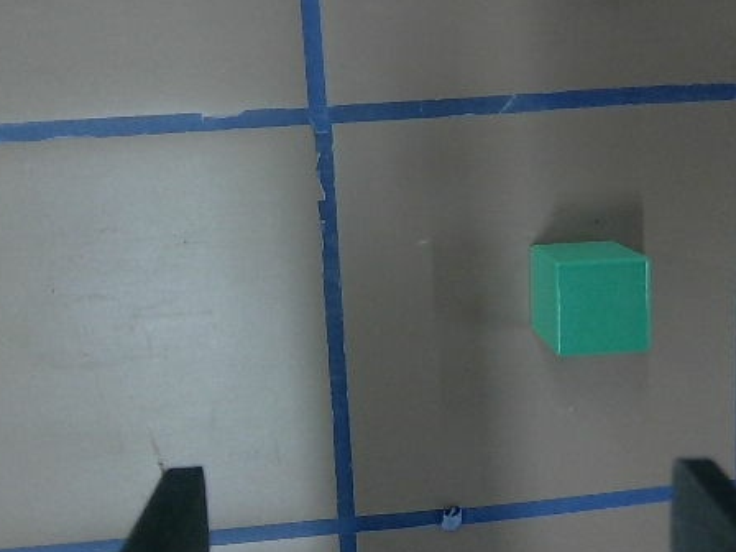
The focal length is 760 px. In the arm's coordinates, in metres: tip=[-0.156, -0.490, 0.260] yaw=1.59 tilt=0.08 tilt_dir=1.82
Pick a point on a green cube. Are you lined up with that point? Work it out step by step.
Green cube: at (590, 286)
Going straight down, the gripper lands at: (361, 265)
Gap right in the picture ≈ 0.113 m
Gap up in the picture ≈ -0.005 m
Picture right, in the arm's axes = (cos(yaw), sin(yaw)) = (cos(1.59), sin(1.59)) = (-0.019, 1.000)
Picture up, in the arm's axes = (-sin(yaw), cos(yaw)) = (-1.000, -0.019)
Move = gap right × picture right + gap up × picture up = 0.113 × (-0.019, 1.000) + (-0.005) × (-1.000, -0.019) = (0.003, 0.113) m
Goal = tip + move = (-0.156, -0.490) + (0.003, 0.113) = (-0.153, -0.377) m
Distance to move = √(0.003² + 0.113²) = 0.113 m
Lined up (within 0.02 m)? 0.113 ≥ 0.02, so no
